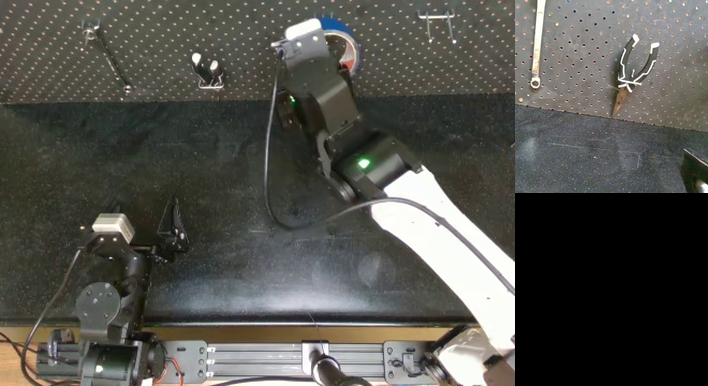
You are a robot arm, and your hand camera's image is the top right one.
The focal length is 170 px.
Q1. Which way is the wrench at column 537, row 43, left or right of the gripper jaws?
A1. left

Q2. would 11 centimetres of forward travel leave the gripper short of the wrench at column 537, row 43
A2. yes

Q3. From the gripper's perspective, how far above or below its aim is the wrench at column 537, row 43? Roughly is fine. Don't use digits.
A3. up two centimetres

